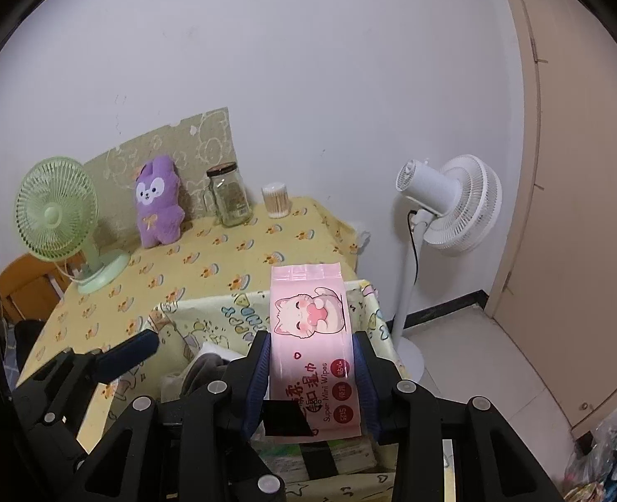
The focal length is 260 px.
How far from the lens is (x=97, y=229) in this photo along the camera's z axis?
59.2 cm

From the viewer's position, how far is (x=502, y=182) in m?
0.784

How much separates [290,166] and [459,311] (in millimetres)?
1136

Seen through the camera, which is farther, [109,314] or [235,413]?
[109,314]

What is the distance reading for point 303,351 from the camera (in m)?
0.110

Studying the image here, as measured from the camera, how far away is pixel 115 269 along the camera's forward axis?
0.481 metres

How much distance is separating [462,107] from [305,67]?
0.509 m

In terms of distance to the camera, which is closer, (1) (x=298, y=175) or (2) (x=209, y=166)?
(2) (x=209, y=166)

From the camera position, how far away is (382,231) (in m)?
0.808

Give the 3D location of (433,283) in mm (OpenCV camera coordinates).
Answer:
(544, 135, 1012)

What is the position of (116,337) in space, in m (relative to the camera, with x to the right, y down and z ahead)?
(-0.308, 0.128, 0.305)

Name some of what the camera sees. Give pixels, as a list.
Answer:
- pouch (207, 366)

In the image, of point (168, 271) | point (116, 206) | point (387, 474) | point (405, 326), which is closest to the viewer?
point (387, 474)

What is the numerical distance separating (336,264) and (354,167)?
605 millimetres

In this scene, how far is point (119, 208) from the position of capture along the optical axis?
23.15 inches

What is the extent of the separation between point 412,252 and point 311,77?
0.551 m

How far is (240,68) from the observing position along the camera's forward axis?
0.496 m

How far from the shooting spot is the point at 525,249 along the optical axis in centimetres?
79.5
